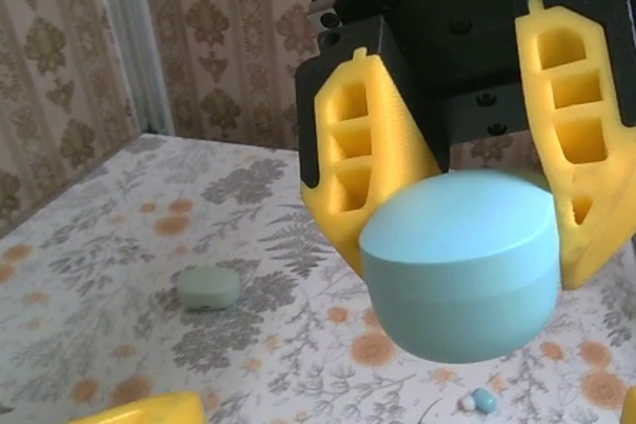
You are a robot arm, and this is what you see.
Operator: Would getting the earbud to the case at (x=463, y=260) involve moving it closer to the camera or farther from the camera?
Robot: closer
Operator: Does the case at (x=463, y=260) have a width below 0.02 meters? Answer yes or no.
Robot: no
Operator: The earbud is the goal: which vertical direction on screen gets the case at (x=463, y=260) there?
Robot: down
